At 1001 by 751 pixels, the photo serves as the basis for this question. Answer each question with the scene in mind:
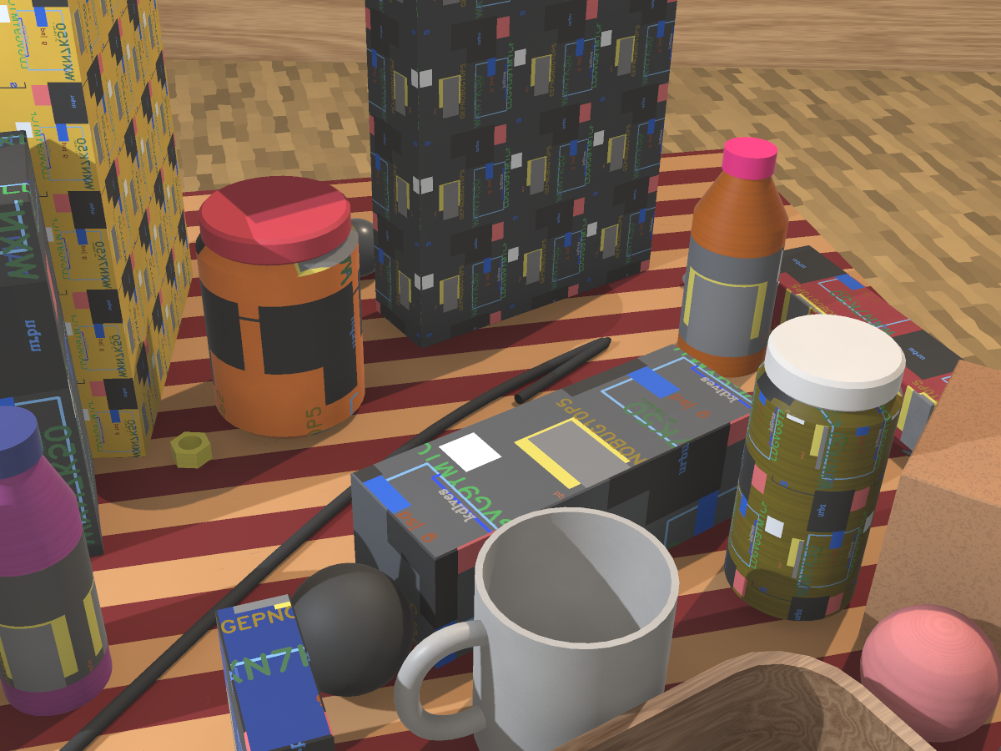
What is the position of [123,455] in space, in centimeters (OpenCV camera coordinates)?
(-20.6, 4.4, 67.1)

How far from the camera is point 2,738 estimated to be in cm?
51.4

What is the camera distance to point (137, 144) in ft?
2.195

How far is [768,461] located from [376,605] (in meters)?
0.181

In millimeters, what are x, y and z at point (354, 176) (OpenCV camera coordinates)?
(-329, -447, 2758)

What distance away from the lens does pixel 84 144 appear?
1.870ft

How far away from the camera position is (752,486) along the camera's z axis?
553 millimetres

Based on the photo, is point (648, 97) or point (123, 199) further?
point (648, 97)

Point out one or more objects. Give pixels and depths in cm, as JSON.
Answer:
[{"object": "jar", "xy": [813, 465], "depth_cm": 52.4}]

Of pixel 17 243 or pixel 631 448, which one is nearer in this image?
pixel 17 243

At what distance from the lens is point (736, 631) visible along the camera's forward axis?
1.889ft

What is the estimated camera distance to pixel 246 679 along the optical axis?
0.432 m

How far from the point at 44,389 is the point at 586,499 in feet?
0.812

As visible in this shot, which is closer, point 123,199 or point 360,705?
point 360,705

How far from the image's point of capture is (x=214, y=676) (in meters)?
0.545

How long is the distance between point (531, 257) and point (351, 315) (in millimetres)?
163

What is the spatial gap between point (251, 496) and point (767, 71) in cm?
301.1

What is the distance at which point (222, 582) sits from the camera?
23.38 inches
